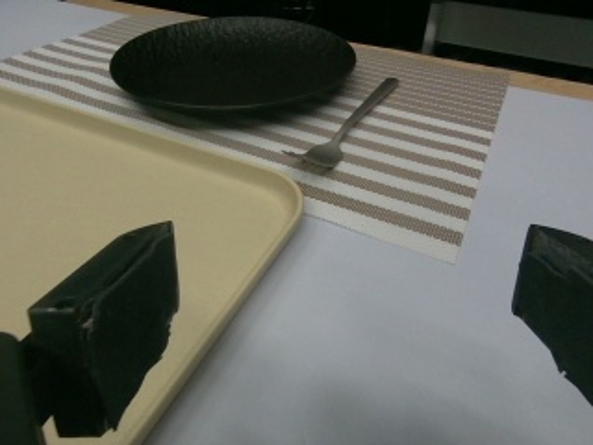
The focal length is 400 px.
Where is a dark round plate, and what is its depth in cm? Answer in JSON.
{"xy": [228, 62], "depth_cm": 37.3}
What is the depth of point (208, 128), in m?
0.298
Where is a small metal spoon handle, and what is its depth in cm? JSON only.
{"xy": [388, 84], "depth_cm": 35.3}
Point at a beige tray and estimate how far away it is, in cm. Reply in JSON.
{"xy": [41, 178], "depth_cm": 24.6}
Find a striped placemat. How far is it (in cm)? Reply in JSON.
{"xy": [397, 193], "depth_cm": 24.6}
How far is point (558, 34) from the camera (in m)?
1.407
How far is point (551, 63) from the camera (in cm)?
152.1
